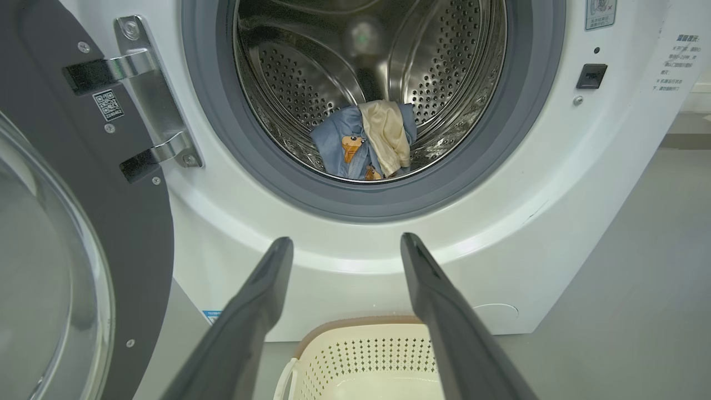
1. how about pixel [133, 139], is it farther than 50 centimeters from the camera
nope
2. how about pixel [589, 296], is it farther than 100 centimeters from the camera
nope
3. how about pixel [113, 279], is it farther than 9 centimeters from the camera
yep
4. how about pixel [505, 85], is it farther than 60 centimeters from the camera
nope
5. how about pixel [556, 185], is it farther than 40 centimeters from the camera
nope
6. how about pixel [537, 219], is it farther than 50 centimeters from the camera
nope
